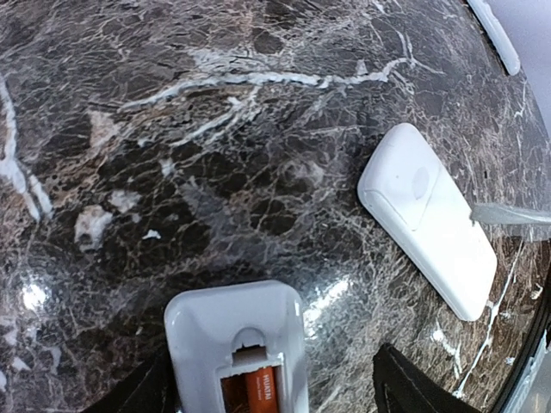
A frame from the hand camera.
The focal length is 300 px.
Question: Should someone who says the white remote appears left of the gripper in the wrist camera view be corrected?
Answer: Yes

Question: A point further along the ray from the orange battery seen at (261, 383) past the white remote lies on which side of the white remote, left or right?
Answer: Right

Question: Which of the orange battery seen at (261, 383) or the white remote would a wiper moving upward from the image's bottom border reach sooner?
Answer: The orange battery

